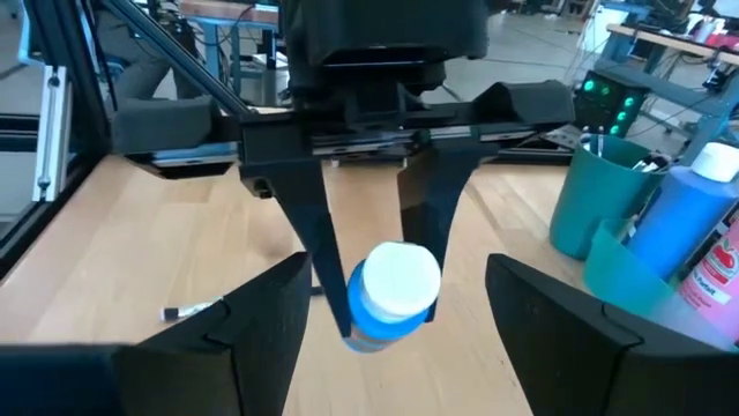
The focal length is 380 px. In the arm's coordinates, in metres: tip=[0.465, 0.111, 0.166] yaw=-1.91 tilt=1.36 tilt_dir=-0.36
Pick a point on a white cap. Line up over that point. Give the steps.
White cap: pixel (401, 272)
Spot straight below the gripper: (395, 314)
Offset right in the picture: about 0.002 m
Offset up in the picture: about 0.013 m
Picture right, in the arm's axes = (cos(yaw), sin(yaw)) = (cos(-1.91), sin(-1.91)) = (-0.333, -0.943)
Picture up, in the arm's axes = (-sin(yaw), cos(yaw)) = (0.943, -0.333)
Move = offset right * picture right + offset up * picture up = 0.002 * (-0.333, -0.943) + 0.013 * (0.943, -0.333) = (0.012, -0.006) m
New position = tip + move = (0.465, 0.111) + (0.012, -0.006) = (0.477, 0.105) m
Length of the move = sqrt(0.012^2 + (-0.006)^2) = 0.013 m
Lined up already (within 0.02 m)? 0.013 < 0.02, so yes
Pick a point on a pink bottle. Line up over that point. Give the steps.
Pink bottle: pixel (709, 288)
Spot straight below the gripper: (395, 314)
Offset right in the picture: about 0.269 m
Offset up in the picture: about 0.128 m
Picture right, in the arm's axes = (cos(yaw), sin(yaw)) = (cos(-1.91), sin(-1.91)) = (-0.333, -0.943)
Picture up, in the arm's axes = (-sin(yaw), cos(yaw)) = (0.943, -0.333)
Move = offset right * picture right + offset up * picture up = 0.269 * (-0.333, -0.943) + 0.128 * (0.943, -0.333) = (0.031, -0.296) m
New position = tip + move = (0.465, 0.111) + (0.031, -0.296) = (0.496, -0.185) m
Length of the move = sqrt(0.031^2 + (-0.296)^2) = 0.298 m
Lined up already (within 0.02 m)? 0.298 >= 0.02, so no
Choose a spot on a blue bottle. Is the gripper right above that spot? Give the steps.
Blue bottle: pixel (696, 195)
Spot straight below the gripper: (395, 314)
Offset right in the picture: about 0.258 m
Offset up in the picture: about 0.171 m
Picture right, in the arm's axes = (cos(yaw), sin(yaw)) = (cos(-1.91), sin(-1.91)) = (-0.333, -0.943)
Picture up, in the arm's axes = (-sin(yaw), cos(yaw)) = (0.943, -0.333)
Move = offset right * picture right + offset up * picture up = 0.258 * (-0.333, -0.943) + 0.171 * (0.943, -0.333) = (0.075, -0.300) m
New position = tip + move = (0.465, 0.111) + (0.075, -0.300) = (0.540, -0.189) m
Length of the move = sqrt(0.075^2 + (-0.300)^2) = 0.309 m
Lined up (within 0.02 m)? 0.309 >= 0.02, so no
